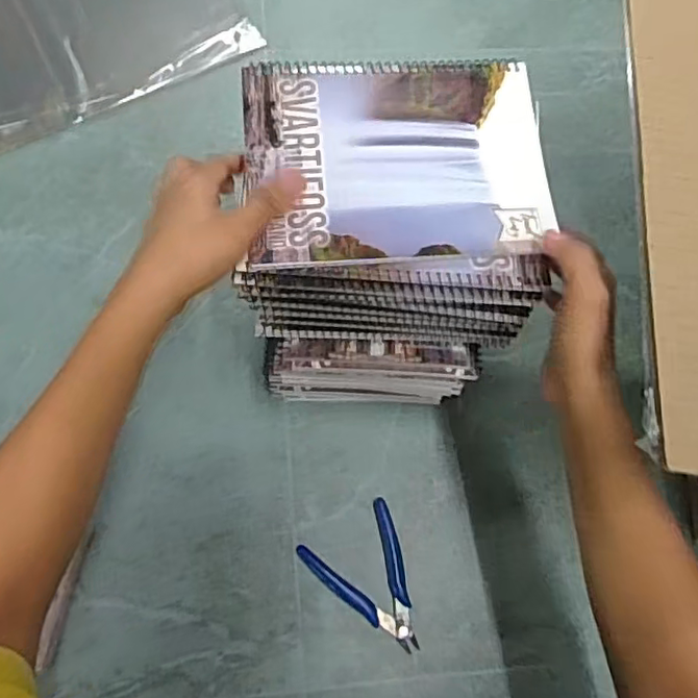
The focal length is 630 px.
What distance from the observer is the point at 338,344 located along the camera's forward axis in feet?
1.619

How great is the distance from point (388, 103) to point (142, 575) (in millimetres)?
435

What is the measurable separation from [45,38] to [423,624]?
0.756 meters

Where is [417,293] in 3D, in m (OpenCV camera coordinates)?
(0.045, -0.037, 0.412)

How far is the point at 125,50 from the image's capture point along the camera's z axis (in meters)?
0.741

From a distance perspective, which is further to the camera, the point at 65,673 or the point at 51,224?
the point at 51,224

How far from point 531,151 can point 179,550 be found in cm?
43.5

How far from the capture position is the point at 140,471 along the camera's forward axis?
1.885 feet

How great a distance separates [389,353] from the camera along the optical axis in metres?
0.494

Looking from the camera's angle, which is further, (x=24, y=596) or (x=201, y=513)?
(x=201, y=513)

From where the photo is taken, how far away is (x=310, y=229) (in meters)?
0.397

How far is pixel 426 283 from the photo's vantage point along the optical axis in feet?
1.318

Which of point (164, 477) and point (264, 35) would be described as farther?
point (264, 35)

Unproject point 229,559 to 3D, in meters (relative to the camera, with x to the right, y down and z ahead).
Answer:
(-0.106, 0.187, 0.557)

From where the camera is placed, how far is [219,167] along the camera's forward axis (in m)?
0.414

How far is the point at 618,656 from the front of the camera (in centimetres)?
37.5

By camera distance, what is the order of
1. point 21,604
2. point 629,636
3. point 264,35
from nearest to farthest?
point 21,604
point 629,636
point 264,35

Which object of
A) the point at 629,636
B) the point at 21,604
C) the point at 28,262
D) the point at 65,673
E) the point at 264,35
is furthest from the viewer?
the point at 264,35

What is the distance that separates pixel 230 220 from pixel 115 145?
0.396m

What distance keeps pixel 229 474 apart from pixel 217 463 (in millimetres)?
16

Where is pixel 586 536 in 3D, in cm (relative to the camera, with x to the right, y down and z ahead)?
(14.9, 11.7, 39.4)

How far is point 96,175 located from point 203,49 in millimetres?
198

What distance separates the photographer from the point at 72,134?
694 mm
